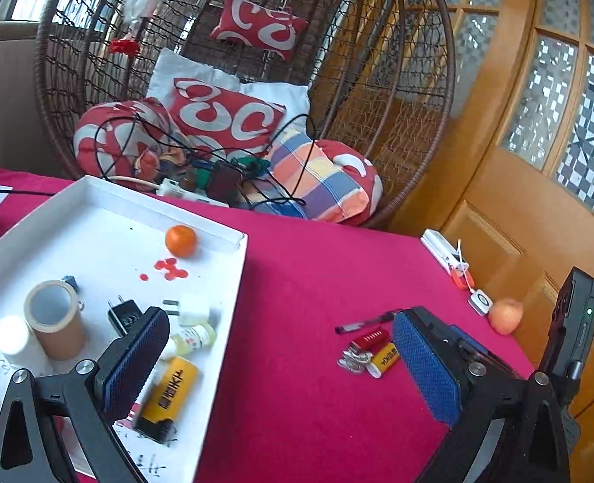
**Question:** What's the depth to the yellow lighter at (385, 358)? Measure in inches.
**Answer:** 11.5 inches

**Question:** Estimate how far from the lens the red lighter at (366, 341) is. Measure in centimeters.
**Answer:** 29.6 centimeters

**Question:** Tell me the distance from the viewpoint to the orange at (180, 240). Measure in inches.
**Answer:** 11.6 inches

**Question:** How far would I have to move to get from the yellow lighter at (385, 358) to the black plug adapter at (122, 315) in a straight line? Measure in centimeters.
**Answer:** 28.7 centimeters

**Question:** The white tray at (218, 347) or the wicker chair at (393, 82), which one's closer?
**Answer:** the white tray

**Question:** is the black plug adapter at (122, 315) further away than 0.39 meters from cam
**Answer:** nope

